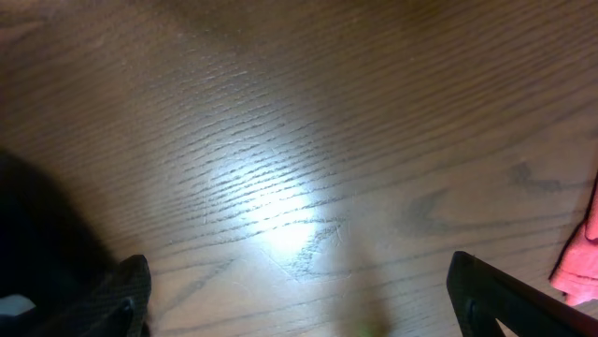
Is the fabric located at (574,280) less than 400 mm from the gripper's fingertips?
yep
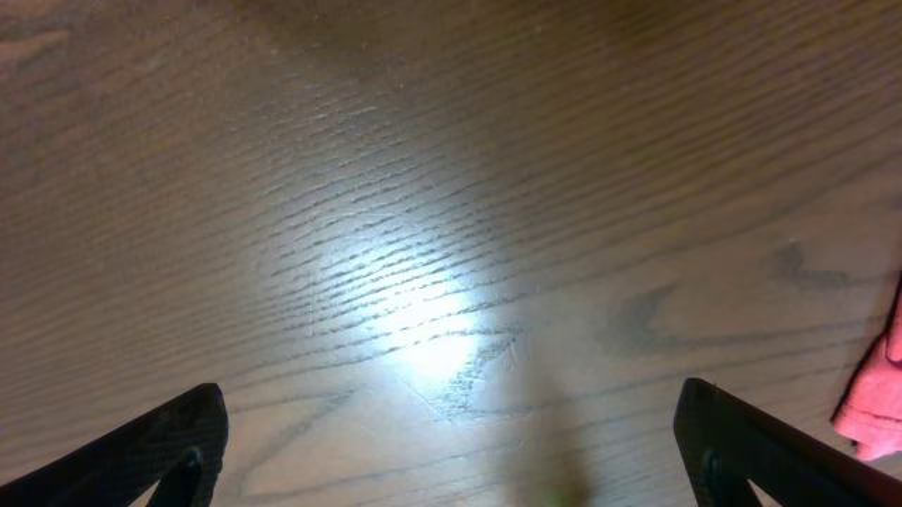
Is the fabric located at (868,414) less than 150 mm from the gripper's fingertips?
nope
